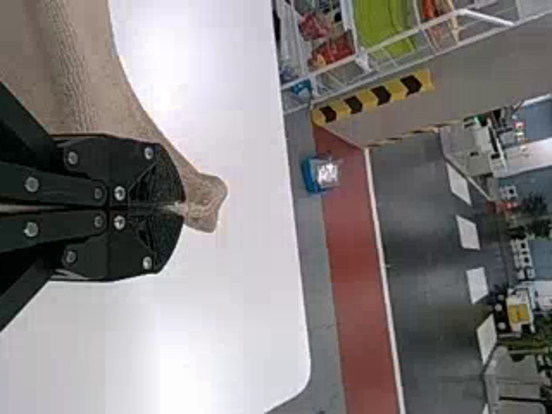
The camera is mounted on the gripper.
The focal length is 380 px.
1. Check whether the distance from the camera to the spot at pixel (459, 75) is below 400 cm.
Yes.
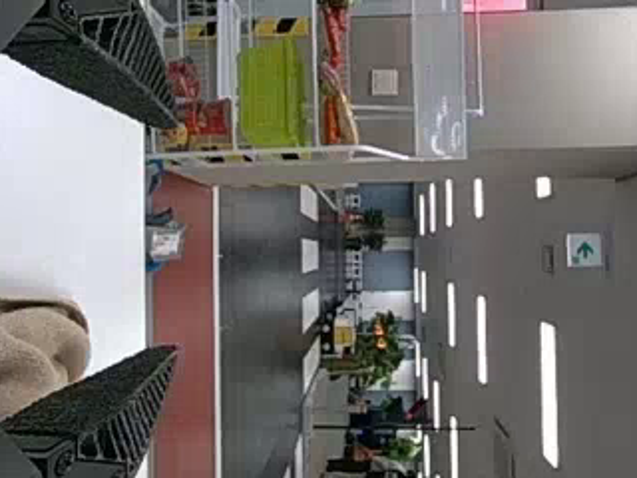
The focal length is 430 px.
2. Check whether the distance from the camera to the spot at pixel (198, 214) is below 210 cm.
No.
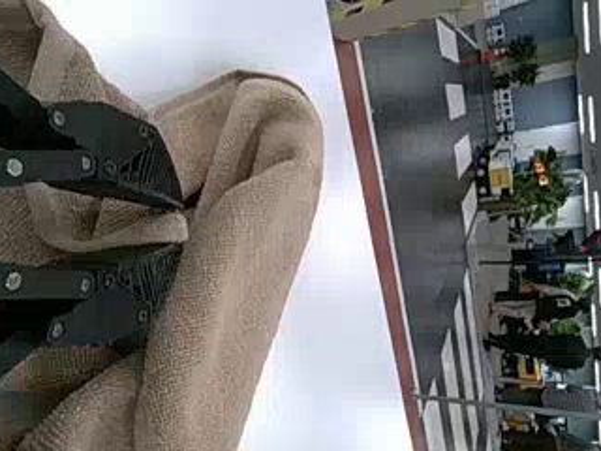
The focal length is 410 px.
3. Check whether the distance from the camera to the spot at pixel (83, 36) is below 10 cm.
No.
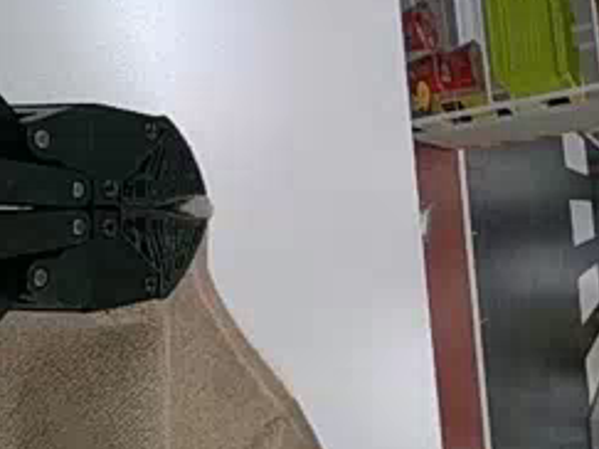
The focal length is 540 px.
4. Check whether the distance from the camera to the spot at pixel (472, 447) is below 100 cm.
No.
